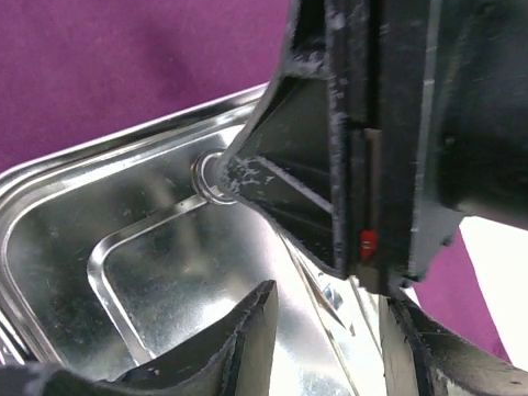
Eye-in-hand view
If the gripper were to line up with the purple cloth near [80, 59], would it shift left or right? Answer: left
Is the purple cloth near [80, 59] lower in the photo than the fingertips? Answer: no
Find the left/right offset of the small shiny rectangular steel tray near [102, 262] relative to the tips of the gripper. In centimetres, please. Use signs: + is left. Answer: +9.6
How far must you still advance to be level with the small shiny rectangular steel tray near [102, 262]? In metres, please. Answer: 0.026
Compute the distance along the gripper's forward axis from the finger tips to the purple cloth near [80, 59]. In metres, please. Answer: 0.089
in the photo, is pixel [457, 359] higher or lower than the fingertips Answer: lower
